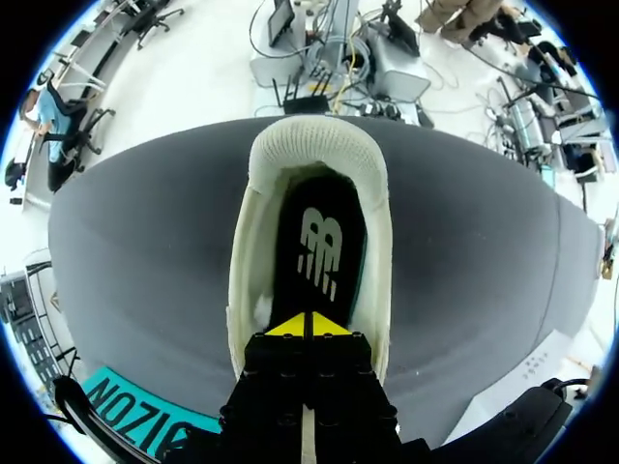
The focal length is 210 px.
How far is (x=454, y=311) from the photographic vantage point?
6.86 inches

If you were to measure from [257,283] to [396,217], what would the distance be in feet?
0.417

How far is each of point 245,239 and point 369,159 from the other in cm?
6.8

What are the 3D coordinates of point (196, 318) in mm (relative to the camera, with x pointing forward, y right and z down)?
(177, -118, 85)

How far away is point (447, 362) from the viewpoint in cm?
18.0

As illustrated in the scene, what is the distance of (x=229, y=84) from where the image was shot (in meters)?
0.879

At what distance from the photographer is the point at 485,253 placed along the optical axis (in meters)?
0.170

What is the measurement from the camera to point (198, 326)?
7.00 inches

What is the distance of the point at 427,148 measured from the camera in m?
0.163

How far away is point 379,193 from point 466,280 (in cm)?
17.8

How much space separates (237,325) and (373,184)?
0.100m

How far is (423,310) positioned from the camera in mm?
174

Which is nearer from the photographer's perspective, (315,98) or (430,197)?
(430,197)

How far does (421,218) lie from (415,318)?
9.9cm

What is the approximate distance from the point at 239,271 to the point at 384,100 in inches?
38.99

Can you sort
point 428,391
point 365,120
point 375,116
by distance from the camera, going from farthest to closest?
1. point 375,116
2. point 428,391
3. point 365,120

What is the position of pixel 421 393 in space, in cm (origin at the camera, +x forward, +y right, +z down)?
(18.4, 15.0, 21.2)

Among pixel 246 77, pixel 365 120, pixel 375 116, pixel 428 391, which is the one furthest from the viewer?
pixel 246 77

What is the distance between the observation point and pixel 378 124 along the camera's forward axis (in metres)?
0.163

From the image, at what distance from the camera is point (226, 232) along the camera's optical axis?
0.170m

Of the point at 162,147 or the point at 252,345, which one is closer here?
the point at 252,345

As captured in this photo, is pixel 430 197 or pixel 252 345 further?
pixel 430 197

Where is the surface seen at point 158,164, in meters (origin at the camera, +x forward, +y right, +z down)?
(0.167, -0.165, -0.079)
